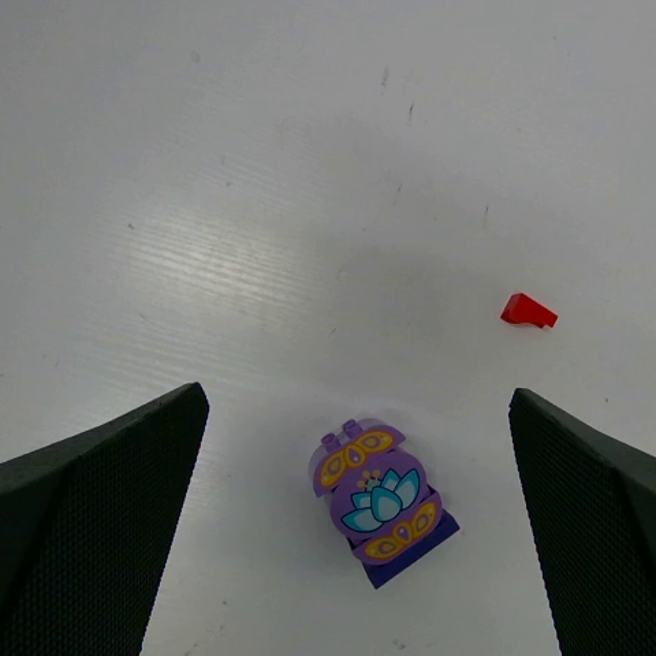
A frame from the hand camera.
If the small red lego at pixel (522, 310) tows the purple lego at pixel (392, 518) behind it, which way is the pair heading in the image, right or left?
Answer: Right
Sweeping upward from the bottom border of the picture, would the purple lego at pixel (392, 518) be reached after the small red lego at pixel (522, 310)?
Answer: No
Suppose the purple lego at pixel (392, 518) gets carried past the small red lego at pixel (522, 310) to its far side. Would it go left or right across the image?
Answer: Right
